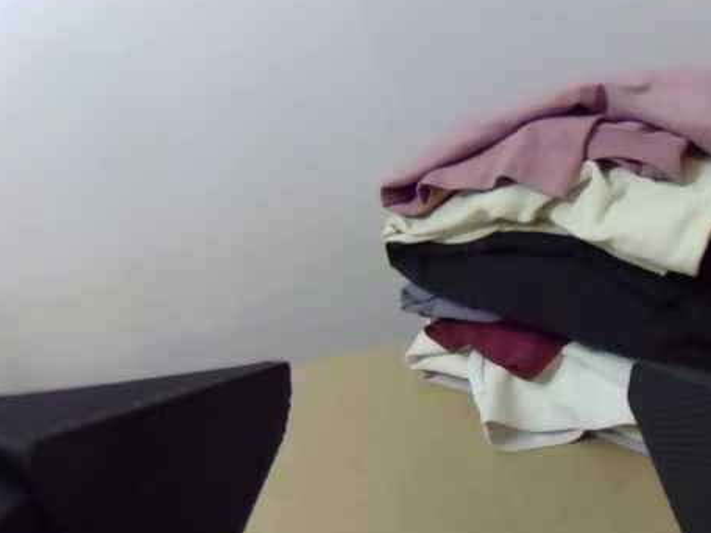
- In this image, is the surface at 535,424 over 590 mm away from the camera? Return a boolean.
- false
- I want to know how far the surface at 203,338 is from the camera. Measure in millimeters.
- 720 mm
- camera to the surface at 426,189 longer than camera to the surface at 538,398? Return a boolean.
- true
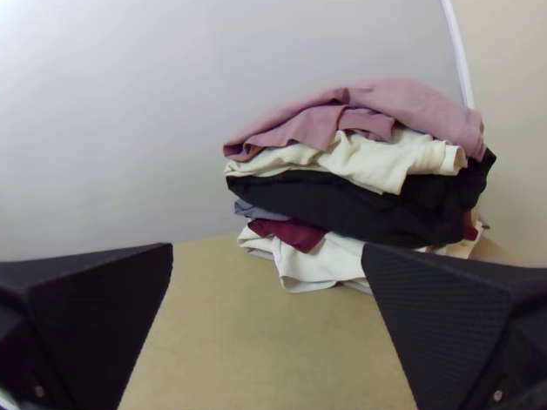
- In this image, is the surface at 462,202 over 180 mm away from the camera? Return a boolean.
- true
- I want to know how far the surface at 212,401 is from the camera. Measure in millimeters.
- 210 mm
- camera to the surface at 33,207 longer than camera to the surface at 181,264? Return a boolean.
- true
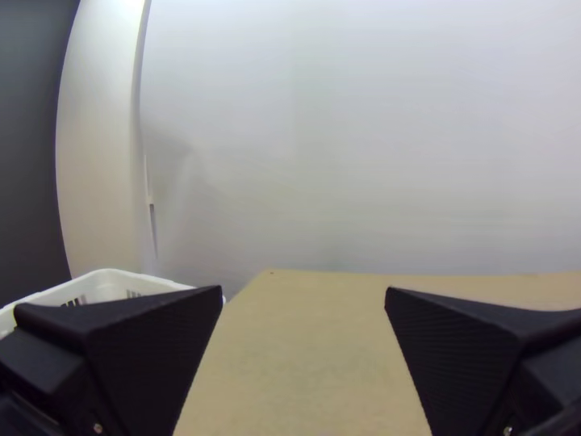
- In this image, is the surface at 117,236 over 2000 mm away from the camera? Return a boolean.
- false
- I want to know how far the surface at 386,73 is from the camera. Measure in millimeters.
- 533 mm
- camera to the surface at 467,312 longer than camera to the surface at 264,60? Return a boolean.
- false
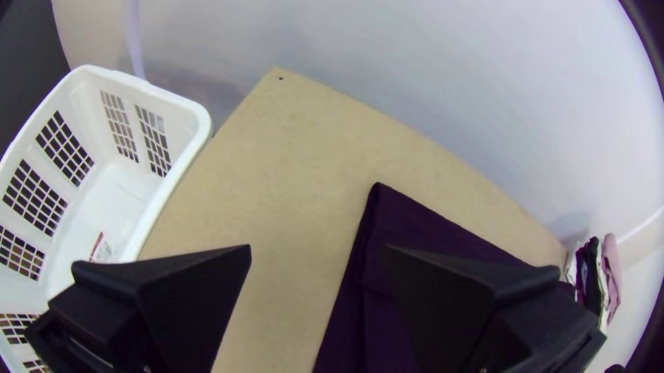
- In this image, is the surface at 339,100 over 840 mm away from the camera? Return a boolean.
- false
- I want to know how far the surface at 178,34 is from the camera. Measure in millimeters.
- 377 mm
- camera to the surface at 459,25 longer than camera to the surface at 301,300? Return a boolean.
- true
